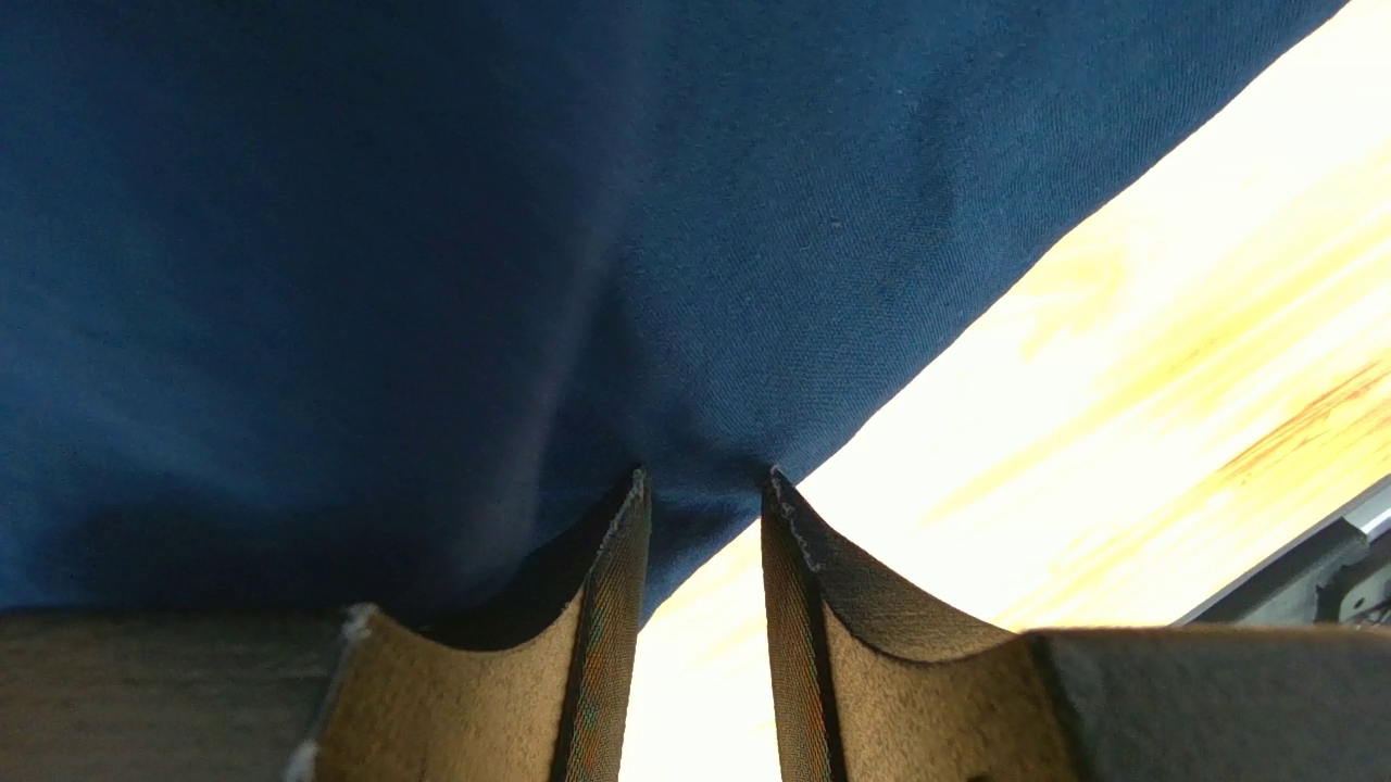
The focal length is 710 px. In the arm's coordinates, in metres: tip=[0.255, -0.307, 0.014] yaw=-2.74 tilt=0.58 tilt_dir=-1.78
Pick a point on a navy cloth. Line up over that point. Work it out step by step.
Navy cloth: pixel (451, 253)
Spot straight below the gripper: (691, 473)
Gap right in the picture ≈ -0.044 m
Gap up in the picture ≈ 0.052 m
Picture right, in the arm's axes = (cos(yaw), sin(yaw)) = (cos(-2.74), sin(-2.74)) = (-0.920, -0.391)
Picture up, in the arm's axes = (-sin(yaw), cos(yaw)) = (0.391, -0.920)
Move = gap right × picture right + gap up × picture up = -0.044 × (-0.920, -0.391) + 0.052 × (0.391, -0.920) = (0.061, -0.031) m
Target = tip + move = (0.255, -0.307) + (0.061, -0.031) = (0.316, -0.338) m
Length of the move = √(0.061² + (-0.031)²) = 0.068 m
Lined up before moving (within 0.02 m)? 0.068 ≥ 0.02, so no
